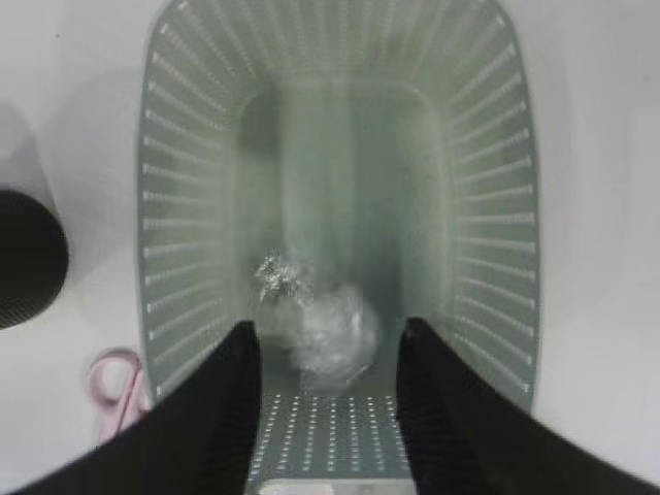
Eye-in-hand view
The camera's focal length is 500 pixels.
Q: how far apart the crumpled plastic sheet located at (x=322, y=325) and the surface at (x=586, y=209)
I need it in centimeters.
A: About 16 cm, straight-line.
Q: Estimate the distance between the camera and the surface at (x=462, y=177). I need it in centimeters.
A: 27 cm from the camera.
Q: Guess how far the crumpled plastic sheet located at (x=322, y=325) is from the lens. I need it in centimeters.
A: Maybe 28 cm.
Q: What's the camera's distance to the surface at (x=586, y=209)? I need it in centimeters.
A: 28 cm or so.
